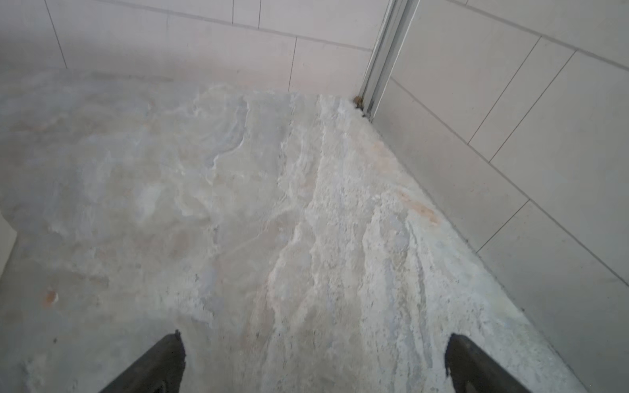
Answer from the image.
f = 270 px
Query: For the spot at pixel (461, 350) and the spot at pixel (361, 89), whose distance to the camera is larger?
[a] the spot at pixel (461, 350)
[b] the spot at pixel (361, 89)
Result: [b]
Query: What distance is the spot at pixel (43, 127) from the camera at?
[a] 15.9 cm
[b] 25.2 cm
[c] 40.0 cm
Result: [b]
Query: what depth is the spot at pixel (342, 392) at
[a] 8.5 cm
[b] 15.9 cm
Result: [b]
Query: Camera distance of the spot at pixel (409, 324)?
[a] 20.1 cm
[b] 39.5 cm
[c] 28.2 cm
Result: [a]
